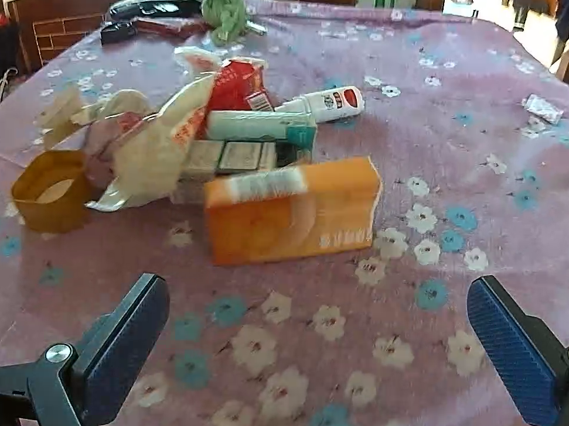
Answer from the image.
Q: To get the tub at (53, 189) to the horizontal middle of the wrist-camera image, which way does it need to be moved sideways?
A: right
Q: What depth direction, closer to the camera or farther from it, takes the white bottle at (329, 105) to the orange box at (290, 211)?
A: closer
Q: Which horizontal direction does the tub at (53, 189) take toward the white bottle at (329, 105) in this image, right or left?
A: right
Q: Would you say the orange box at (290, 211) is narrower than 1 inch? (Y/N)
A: N
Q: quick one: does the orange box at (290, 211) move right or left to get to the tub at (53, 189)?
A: left
